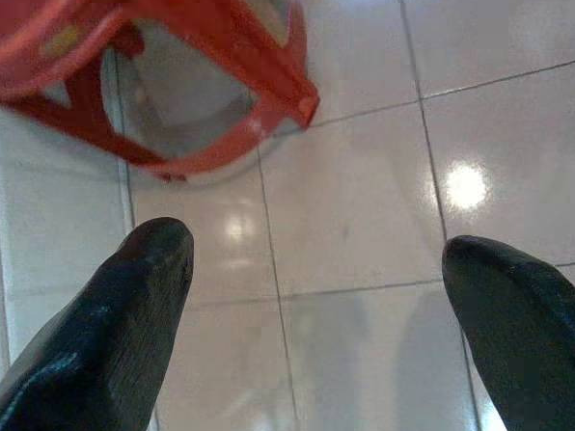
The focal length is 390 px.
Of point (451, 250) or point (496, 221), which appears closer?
point (451, 250)

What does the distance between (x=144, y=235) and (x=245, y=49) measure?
41.4 cm

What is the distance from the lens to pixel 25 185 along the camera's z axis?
579 mm

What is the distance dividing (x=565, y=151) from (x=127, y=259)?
2.082 feet

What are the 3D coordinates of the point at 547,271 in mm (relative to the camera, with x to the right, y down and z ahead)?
(47, 10, 70)

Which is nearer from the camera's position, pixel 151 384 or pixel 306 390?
pixel 151 384

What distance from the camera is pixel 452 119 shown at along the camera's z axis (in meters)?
0.596

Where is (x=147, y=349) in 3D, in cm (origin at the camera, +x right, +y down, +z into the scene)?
(-2.5, 2.4, 7.0)

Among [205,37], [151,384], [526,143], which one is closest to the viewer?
[151,384]

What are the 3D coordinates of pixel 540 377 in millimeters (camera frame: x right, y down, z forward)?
(43, 27, 65)

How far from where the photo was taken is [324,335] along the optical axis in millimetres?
659

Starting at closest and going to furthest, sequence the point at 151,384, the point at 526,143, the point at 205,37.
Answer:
1. the point at 151,384
2. the point at 205,37
3. the point at 526,143

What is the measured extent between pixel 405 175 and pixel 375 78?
0.540ft

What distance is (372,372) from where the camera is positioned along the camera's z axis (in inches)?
24.61

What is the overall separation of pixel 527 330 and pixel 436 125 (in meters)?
0.590

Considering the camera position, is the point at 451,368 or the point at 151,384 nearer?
the point at 151,384

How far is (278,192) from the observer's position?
2.277 ft

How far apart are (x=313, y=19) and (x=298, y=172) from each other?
0.259 m

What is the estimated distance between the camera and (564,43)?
0.546m

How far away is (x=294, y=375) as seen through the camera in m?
0.672

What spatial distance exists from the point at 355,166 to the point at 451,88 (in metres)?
0.187

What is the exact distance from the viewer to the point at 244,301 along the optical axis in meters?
0.706

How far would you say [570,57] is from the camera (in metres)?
0.543
